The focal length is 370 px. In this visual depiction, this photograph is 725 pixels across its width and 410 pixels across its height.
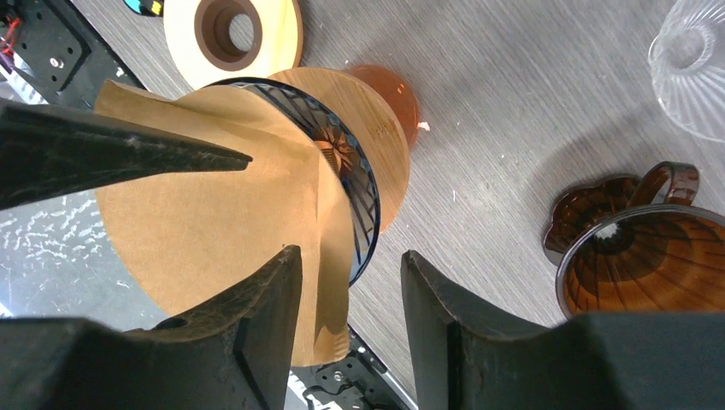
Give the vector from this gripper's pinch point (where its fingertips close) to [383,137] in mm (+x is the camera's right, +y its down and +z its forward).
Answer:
(15, -52, 26)

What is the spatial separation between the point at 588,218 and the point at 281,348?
270mm

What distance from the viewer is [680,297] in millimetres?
249

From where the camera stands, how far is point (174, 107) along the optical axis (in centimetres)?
12.1

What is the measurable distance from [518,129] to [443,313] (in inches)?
9.87

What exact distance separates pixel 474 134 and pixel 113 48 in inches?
13.77

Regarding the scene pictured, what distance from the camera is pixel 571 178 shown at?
0.966 ft

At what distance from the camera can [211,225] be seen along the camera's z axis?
150 millimetres

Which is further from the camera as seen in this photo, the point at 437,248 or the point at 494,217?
the point at 437,248

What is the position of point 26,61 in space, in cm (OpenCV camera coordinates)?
(-33.9, -15.2, 37.5)

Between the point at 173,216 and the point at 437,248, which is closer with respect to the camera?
the point at 173,216

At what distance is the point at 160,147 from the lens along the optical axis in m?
0.097

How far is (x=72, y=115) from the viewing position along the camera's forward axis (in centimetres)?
8.3

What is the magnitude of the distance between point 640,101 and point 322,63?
0.791 ft

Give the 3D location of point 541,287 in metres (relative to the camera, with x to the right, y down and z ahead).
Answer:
(0.167, 0.071, 0.334)

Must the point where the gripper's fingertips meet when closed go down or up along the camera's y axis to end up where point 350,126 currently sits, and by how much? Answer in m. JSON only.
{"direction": "up", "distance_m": 0.058}

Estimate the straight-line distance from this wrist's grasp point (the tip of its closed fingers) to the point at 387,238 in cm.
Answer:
20.9

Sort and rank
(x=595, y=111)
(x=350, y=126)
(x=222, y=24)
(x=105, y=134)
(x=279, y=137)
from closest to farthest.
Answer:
(x=105, y=134)
(x=279, y=137)
(x=350, y=126)
(x=595, y=111)
(x=222, y=24)

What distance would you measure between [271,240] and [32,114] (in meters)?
0.094

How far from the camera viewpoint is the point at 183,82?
0.349 meters

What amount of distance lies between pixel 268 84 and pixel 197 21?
0.756ft

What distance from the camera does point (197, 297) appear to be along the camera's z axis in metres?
0.151

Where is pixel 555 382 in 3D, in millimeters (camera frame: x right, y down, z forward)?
(22, 19, 41)

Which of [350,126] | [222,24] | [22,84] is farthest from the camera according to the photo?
[22,84]

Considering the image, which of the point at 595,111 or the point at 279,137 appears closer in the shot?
the point at 279,137

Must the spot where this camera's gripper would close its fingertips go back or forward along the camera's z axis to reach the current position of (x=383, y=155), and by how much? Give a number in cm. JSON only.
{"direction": "forward", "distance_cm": 2.9}

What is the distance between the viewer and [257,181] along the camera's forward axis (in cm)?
14.9
